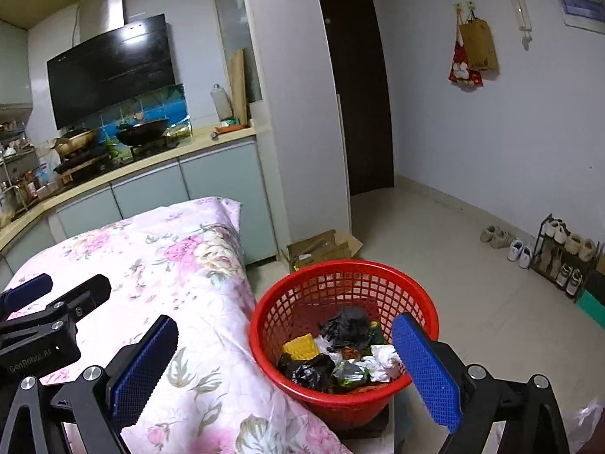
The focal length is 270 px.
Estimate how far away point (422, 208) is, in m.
1.861
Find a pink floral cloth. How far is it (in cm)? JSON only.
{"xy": [218, 439], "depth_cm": 15.7}
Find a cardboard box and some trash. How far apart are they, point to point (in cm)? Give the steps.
Cardboard box: pixel (331, 245), depth ≈ 116.8 cm
Trash: pixel (312, 375), depth ≈ 25.0 cm
Gap in the image plane ≈ 21.8 cm
Depth gap = 116.8 - 25.0 = 91.8 cm
Total distance = √(gap in the image plane² + depth gap²) = √(21.8² + 91.8²) = 94.4 cm
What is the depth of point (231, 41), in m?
1.134
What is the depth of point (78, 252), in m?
0.499
